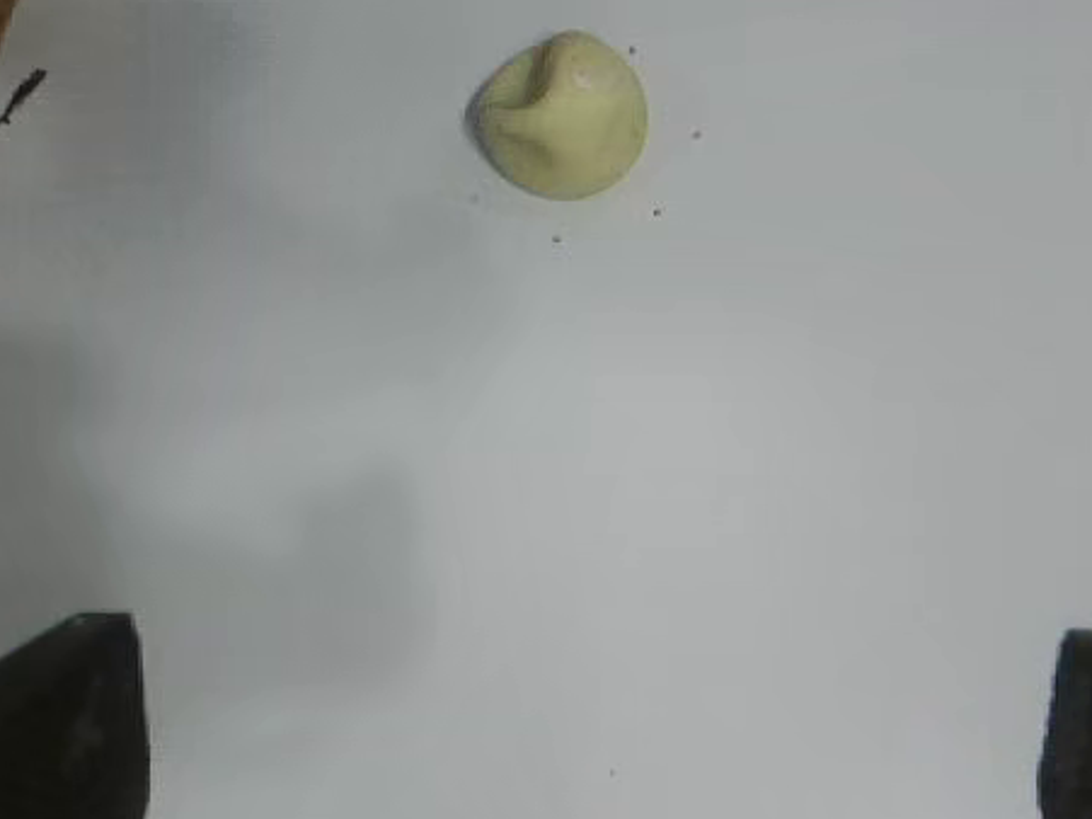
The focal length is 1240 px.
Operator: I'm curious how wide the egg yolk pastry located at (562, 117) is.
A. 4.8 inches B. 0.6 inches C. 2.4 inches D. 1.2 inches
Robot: C
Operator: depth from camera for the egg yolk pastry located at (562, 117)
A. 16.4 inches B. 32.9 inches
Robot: A
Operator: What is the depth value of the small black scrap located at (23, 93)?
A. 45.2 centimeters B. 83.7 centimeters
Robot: A
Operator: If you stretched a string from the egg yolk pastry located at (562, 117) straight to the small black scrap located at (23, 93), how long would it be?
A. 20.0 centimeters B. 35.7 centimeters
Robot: A
